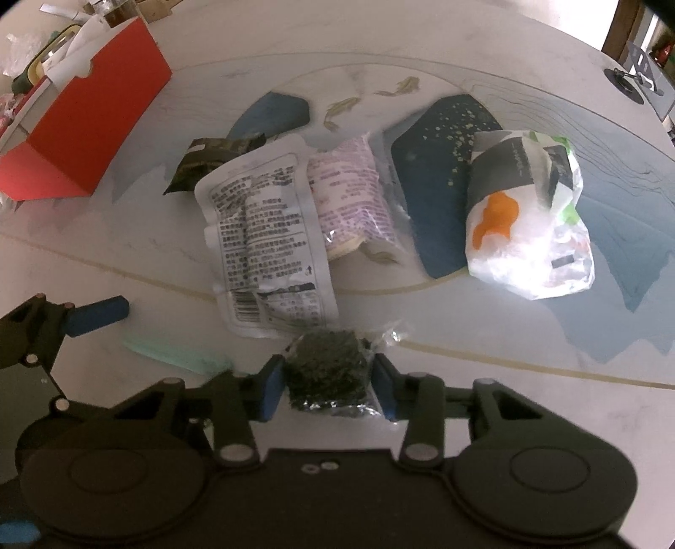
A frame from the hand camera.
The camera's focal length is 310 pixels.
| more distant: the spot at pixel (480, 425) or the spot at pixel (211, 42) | the spot at pixel (211, 42) |
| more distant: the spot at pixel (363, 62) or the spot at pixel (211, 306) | the spot at pixel (363, 62) |
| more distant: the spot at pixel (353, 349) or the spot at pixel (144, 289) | the spot at pixel (144, 289) |
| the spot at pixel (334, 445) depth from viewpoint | 15.6 centimetres |
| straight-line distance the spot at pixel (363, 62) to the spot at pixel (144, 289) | 28.4 centimetres |
